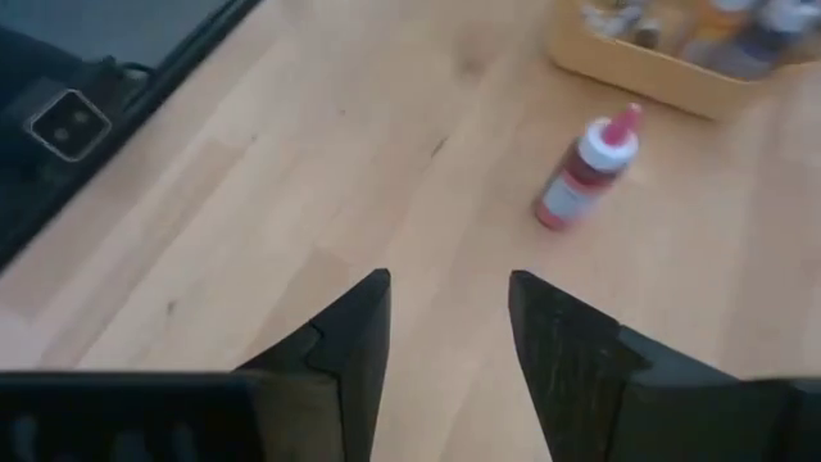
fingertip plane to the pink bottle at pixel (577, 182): 15 centimeters.
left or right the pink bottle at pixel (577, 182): Right.
